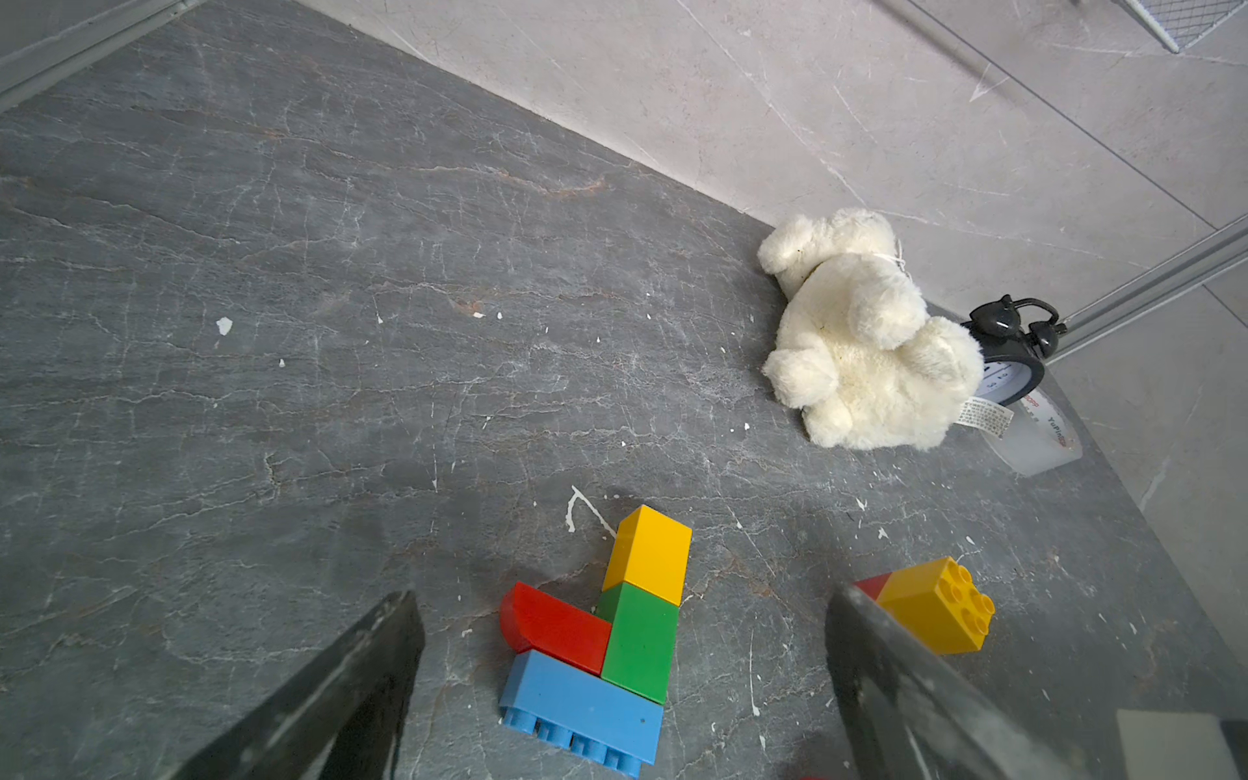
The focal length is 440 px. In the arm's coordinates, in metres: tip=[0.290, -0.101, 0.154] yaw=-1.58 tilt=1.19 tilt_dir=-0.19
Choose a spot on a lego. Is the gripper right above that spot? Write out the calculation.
Lego: pixel (543, 624)
Spot straight below the gripper: (506, 682)
Offset right in the picture ≈ 0.011 m
Offset up in the picture ≈ 0.018 m
Picture right, in the arm's axes = (cos(yaw), sin(yaw)) = (cos(-1.58), sin(-1.58)) = (-0.009, -1.000)
Picture up, in the arm's axes = (-sin(yaw), cos(yaw)) = (1.000, -0.009)
Move = offset right * picture right + offset up * picture up = 0.011 * (-0.009, -1.000) + 0.018 * (1.000, -0.009) = (0.018, -0.011) m
Target = tip + move = (0.290, -0.101) + (0.018, -0.011) = (0.308, -0.112) m
Length of the move = sqrt(0.018^2 + (-0.011)^2) = 0.021 m
Lined up (within 0.02 m)? 0.021 >= 0.02, so no
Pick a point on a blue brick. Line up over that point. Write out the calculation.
Blue brick: pixel (561, 705)
Spot straight below the gripper: (506, 682)
Offset right in the picture ≈ 0.021 m
Offset up in the picture ≈ -0.008 m
Picture right, in the arm's axes = (cos(yaw), sin(yaw)) = (cos(-1.58), sin(-1.58)) = (-0.009, -1.000)
Picture up, in the arm's axes = (-sin(yaw), cos(yaw)) = (1.000, -0.009)
Move = offset right * picture right + offset up * picture up = 0.021 * (-0.009, -1.000) + (-0.008) * (1.000, -0.009) = (-0.008, -0.021) m
Target = tip + move = (0.290, -0.101) + (-0.008, -0.021) = (0.282, -0.122) m
Length of the move = sqrt((-0.008)^2 + (-0.021)^2) = 0.022 m
Lined up to begin with (within 0.02 m)? 0.022 >= 0.02, so no
